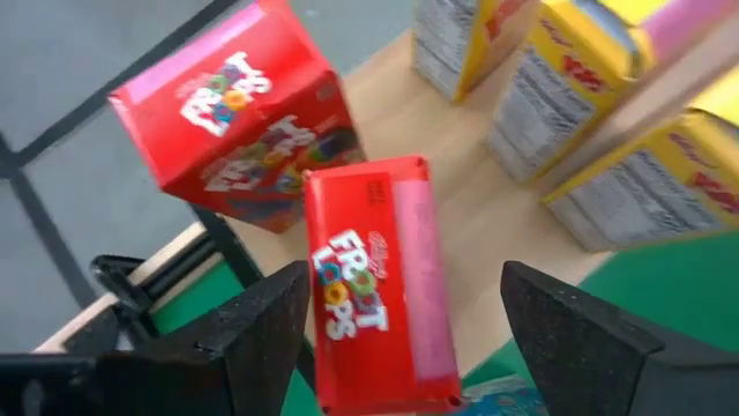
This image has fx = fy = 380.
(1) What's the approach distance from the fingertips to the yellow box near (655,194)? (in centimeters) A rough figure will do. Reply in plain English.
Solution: The yellow box near (655,194) lies ahead of the gripper tips, along the gripper axis, by 4 cm.
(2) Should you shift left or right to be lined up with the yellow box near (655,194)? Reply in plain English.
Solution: To grasp the yellow box near (655,194), the jaws have to slide right.
